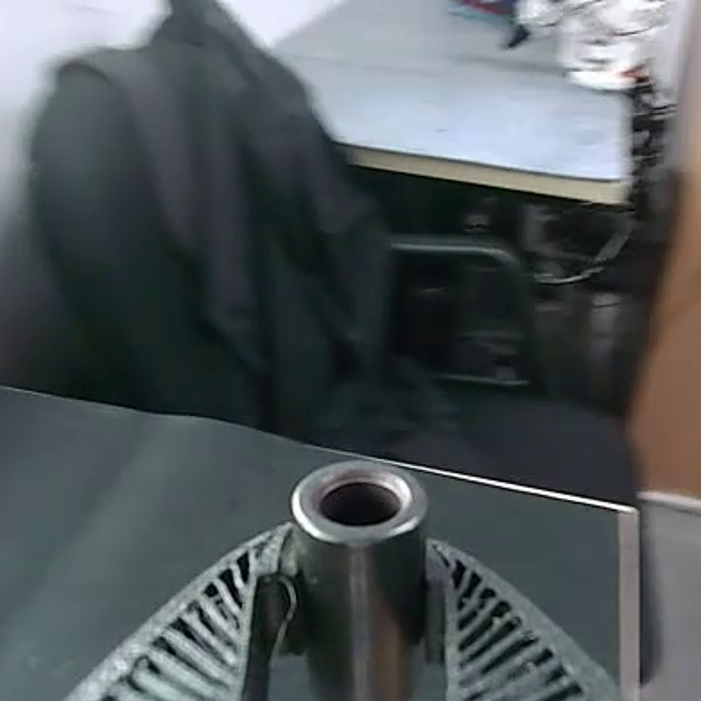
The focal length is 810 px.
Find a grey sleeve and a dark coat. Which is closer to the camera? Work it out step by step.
Grey sleeve: pixel (355, 594), depth ≈ 11.6 cm
Dark coat: pixel (192, 235), depth ≈ 77.5 cm
Depths: 11.6 < 77.5
Closer: grey sleeve
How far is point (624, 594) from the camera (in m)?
0.426
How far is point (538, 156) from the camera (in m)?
1.048
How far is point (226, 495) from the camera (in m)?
0.466
